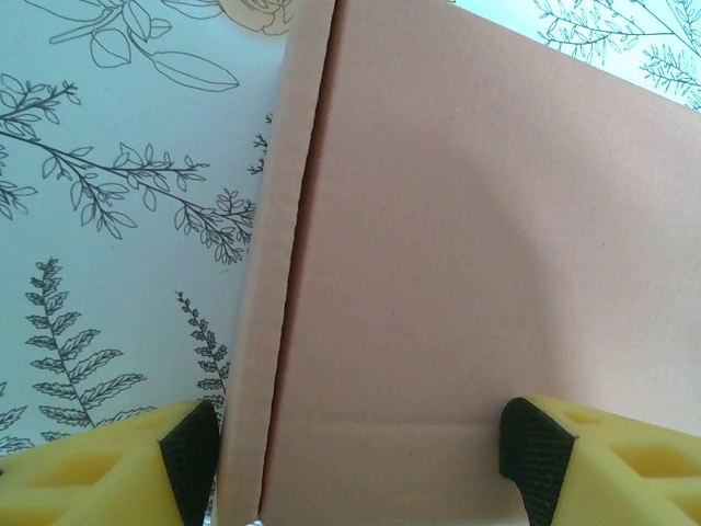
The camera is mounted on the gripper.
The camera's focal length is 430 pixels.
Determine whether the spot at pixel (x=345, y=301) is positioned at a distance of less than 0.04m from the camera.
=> No.
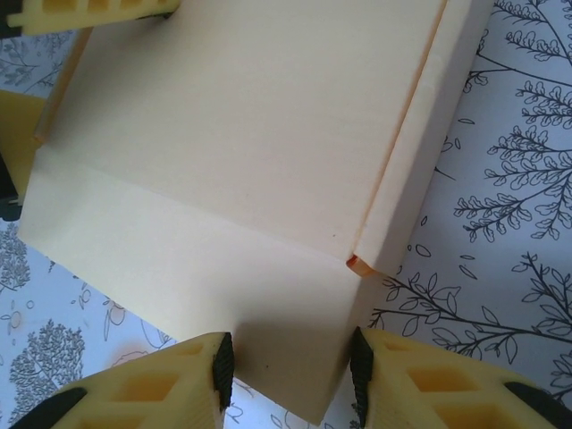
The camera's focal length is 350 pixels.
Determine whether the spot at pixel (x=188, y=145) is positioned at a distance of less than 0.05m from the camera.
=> No.
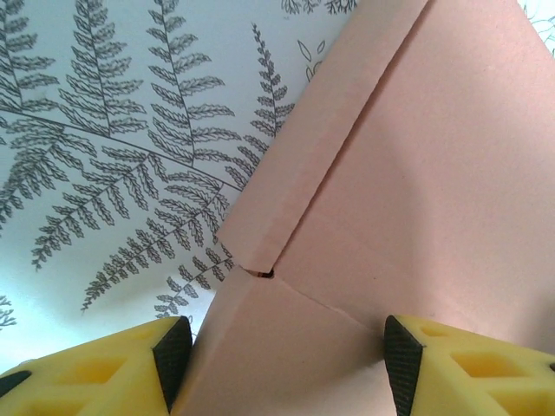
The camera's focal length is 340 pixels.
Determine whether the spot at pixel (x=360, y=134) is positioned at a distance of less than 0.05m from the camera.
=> No.
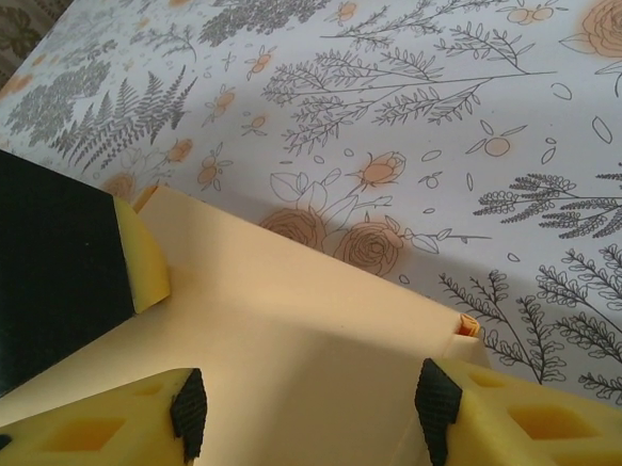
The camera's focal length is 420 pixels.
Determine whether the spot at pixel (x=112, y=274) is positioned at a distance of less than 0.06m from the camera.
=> No.
